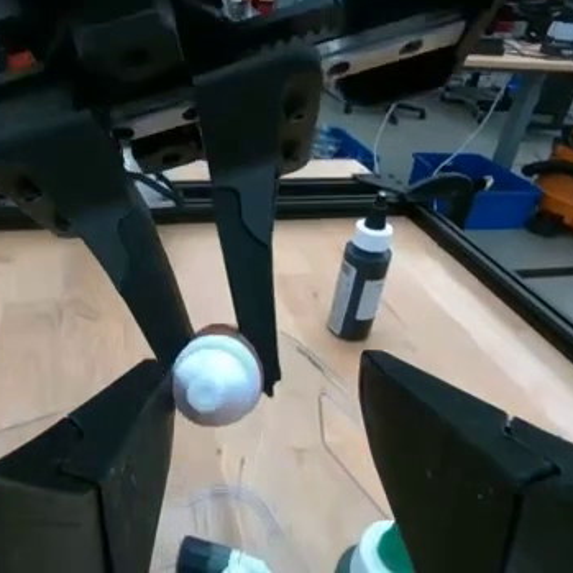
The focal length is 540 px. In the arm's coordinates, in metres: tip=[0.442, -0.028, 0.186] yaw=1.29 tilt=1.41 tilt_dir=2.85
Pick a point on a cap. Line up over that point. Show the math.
Cap: pixel (215, 378)
Spot straight below the gripper: (270, 370)
Offset right in the image ≈ -0.011 m
Offset up in the image ≈ -0.005 m
Image right, in the arm's axes = (cos(yaw), sin(yaw)) = (cos(1.29), sin(1.29)) = (0.277, 0.961)
Image up, in the arm's axes = (-sin(yaw), cos(yaw)) = (-0.961, 0.277)
Move = offset right × image right + offset up × image up = -0.011 × (0.277, 0.961) + (-0.005) × (-0.961, 0.277) = (0.002, -0.012) m
New position = tip + move = (0.442, -0.028) + (0.002, -0.012) = (0.444, -0.040) m
Length of the move = √(0.002² + (-0.012)²) = 0.012 m
Lined up before the move (within 0.02 m)? 0.012 < 0.02, so yes
